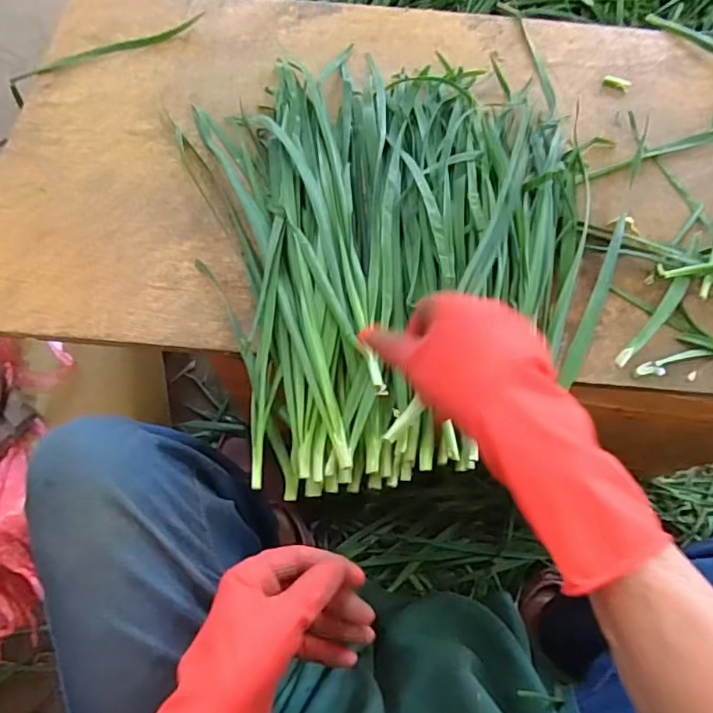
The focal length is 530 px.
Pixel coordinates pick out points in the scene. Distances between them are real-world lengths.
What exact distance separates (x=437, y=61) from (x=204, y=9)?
10.64 inches

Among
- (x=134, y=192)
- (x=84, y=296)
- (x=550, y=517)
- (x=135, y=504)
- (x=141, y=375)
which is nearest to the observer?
(x=550, y=517)

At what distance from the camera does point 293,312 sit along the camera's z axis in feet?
1.331

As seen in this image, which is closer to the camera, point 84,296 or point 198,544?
point 198,544

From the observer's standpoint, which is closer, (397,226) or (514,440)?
(514,440)

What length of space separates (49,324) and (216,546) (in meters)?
0.226

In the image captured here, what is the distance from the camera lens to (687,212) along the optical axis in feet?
1.711

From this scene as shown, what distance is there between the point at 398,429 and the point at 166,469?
0.533 feet

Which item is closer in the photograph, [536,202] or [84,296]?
[84,296]

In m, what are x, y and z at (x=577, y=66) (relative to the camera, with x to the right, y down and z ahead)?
(0.247, -0.324, 0.596)

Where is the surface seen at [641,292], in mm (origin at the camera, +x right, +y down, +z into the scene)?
(259, -58, 483)

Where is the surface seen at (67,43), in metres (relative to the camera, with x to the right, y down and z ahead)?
(-0.305, -0.330, 0.563)

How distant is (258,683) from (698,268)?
46.7 centimetres

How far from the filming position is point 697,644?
0.225 m

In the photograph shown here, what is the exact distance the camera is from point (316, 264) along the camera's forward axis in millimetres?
424

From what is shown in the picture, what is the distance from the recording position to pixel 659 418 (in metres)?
0.511

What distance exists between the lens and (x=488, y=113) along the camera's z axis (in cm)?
53.0

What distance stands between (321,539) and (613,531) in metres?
0.522

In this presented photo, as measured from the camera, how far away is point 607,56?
0.604 m

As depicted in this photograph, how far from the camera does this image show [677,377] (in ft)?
1.477

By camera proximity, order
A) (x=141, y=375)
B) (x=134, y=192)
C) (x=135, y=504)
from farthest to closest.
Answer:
1. (x=141, y=375)
2. (x=134, y=192)
3. (x=135, y=504)

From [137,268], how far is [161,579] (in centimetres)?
26.2

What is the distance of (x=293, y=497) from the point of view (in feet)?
1.291
